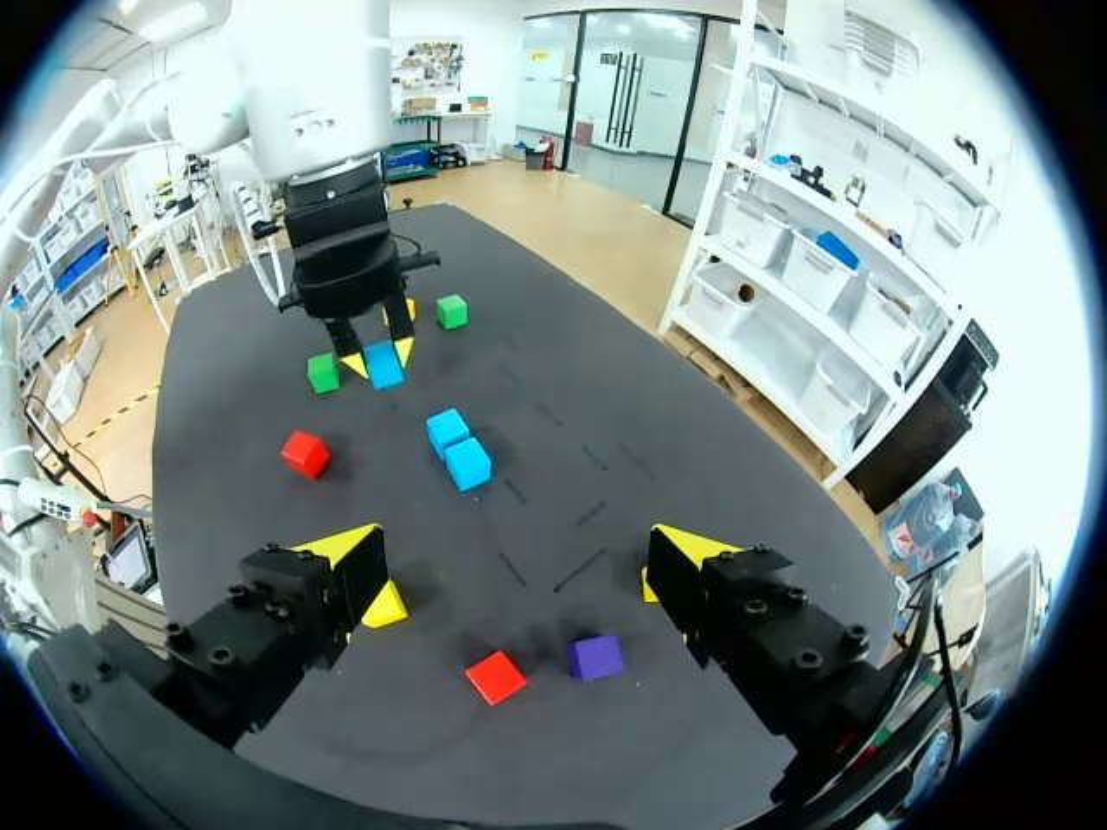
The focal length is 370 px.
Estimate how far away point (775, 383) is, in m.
1.319
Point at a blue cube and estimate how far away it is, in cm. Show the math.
Position in the image: (467, 459)
Opposite edges: (458, 443), (479, 484)
Apparent span = sqrt((479 - 458)**2 + (484 - 443)**2) = 46 px
Actual span ~ 4.0 cm
Distance = focal length * actual span / apparent span = 370 * 4.0 / 46 = 32.2 cm
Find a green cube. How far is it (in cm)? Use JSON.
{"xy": [452, 306], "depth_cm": 44.3}
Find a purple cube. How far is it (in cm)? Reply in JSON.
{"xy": [594, 657], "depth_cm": 20.2}
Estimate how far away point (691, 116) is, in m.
2.155
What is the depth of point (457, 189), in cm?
284.9
